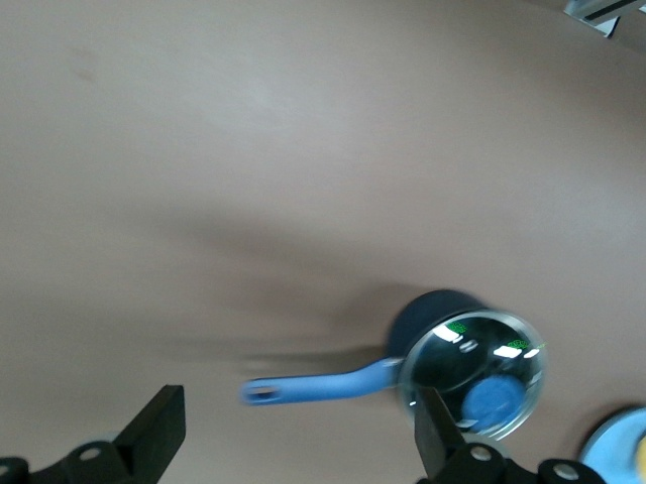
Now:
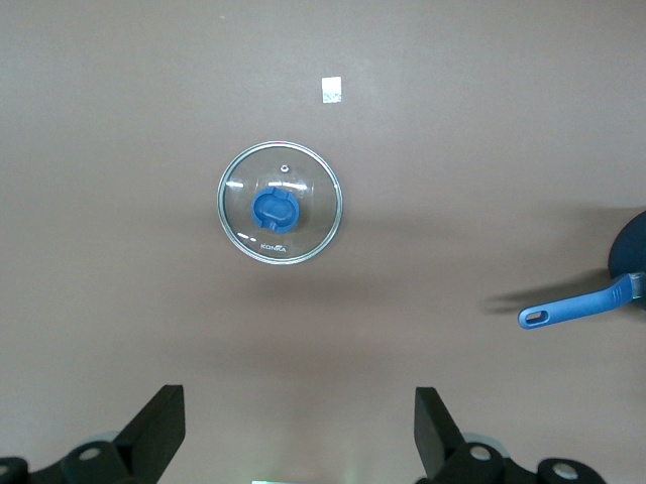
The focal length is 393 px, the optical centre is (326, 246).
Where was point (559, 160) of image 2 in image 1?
[347, 218]
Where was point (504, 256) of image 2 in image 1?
[273, 312]
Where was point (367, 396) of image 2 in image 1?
hidden
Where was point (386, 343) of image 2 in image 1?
[119, 389]
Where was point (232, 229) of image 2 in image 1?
out of view
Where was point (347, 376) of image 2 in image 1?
[64, 424]
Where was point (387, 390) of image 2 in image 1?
hidden
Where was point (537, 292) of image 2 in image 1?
[307, 360]
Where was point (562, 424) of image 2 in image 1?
out of view
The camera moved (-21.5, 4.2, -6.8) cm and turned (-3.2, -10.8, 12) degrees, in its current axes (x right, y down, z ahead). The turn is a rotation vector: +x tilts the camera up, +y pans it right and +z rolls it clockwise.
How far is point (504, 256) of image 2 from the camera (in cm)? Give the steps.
Same point in image 1: (273, 312)
Lens distortion: small
Corrected for the turn = (273, 312) rotated by (3.2, 10.8, -12) degrees = (359, 291)
Disparity in x = 359 - 504 = -145 px
Pixels from centre = 359 - 326 = 33 px
Depth = (focal length * move right - pixels from centre * move ahead) / disparity = (393 * (-21.5) - 33 * (-6.8)) / (-145) = (-8449.5 - (-224.4)) / (-145) = -8225.1 / (-145) = 56.7 cm
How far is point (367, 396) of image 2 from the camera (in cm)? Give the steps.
Same point in image 1: hidden, so can't triangulate
Depth by eye ~ 62.8 cm
